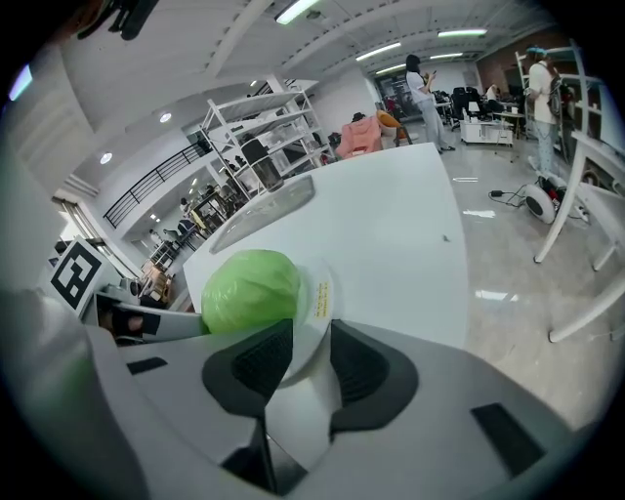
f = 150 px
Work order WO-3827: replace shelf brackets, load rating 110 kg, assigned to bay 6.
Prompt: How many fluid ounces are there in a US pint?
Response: 16 US fluid ounces

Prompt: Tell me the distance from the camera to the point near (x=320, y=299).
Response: 126 mm.

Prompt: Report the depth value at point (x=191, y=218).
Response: 2638 mm.

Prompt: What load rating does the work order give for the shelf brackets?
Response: 110 kg

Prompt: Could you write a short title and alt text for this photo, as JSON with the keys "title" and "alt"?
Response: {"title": "Gripper at a White Table", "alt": "Fisheye view of a gripper with black fingertips near a round green object on a white table, in a busy indoor workspace."}

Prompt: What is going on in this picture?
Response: A gripper with black fingertips is at a white table next to a round, light green object, with people, shelves and chairs in the large room behind.

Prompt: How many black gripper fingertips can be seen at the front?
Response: Two

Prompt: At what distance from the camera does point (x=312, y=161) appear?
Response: 3261 mm.

